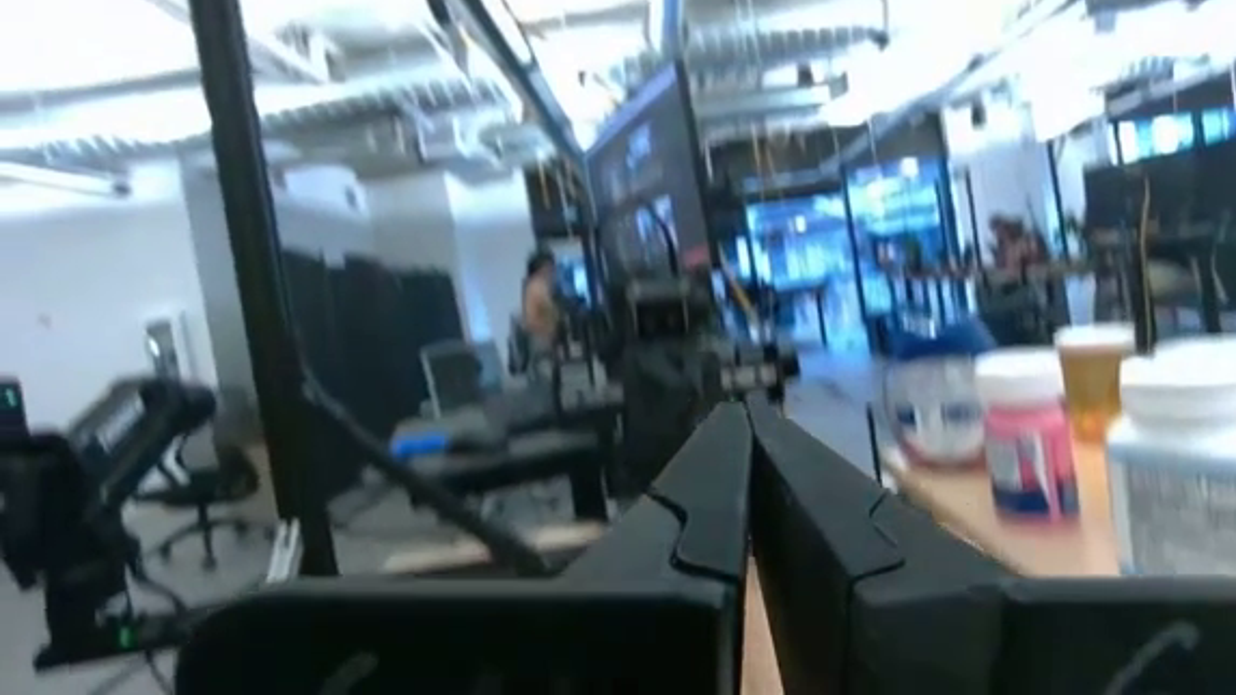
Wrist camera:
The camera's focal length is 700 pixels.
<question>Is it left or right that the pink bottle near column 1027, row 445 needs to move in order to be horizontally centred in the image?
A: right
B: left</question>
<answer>B</answer>
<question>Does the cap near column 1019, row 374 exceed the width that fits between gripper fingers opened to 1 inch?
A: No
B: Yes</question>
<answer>B</answer>
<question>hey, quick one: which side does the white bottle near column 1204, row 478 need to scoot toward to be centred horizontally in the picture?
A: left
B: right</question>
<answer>A</answer>
